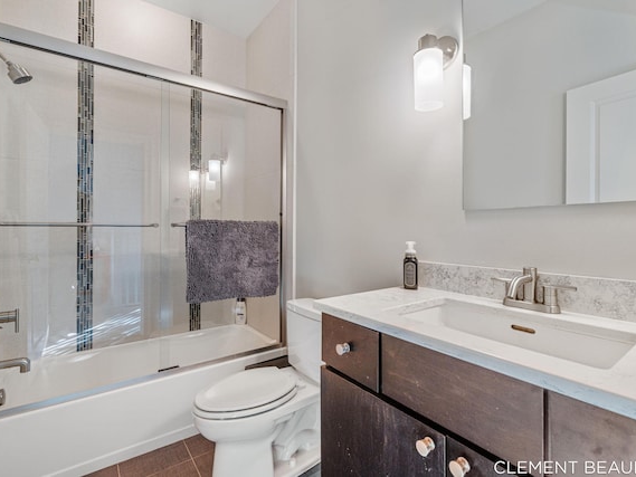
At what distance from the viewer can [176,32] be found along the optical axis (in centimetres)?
230

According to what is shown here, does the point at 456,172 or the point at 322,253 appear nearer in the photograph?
the point at 456,172

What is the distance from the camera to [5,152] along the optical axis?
1588 millimetres

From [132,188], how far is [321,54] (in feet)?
4.68

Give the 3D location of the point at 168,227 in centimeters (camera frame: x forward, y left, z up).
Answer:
(201, 96, 7)

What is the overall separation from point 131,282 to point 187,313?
15.9 inches

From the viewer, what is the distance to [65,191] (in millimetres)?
1843

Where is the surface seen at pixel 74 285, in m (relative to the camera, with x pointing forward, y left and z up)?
(1.90, 1.47, -0.28)

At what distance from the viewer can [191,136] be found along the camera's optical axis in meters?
2.15

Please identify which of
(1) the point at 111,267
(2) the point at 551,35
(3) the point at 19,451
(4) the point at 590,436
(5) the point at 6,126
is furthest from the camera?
(1) the point at 111,267

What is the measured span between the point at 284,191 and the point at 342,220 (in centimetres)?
58

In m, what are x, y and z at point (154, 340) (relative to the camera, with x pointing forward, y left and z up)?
(1.98, 1.03, -0.64)

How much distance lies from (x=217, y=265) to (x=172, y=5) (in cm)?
190

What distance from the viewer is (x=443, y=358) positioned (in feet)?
1.94

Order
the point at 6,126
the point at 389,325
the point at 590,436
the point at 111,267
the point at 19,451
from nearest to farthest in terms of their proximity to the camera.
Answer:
the point at 590,436 → the point at 389,325 → the point at 19,451 → the point at 6,126 → the point at 111,267

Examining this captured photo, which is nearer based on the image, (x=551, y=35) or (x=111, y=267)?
(x=551, y=35)

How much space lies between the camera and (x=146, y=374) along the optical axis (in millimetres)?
1695

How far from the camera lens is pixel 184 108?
206cm

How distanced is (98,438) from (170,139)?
5.62 ft

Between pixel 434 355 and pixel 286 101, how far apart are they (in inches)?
74.1

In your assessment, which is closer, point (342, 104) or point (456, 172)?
point (456, 172)

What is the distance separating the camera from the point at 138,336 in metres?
2.00

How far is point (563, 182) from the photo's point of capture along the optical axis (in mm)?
863
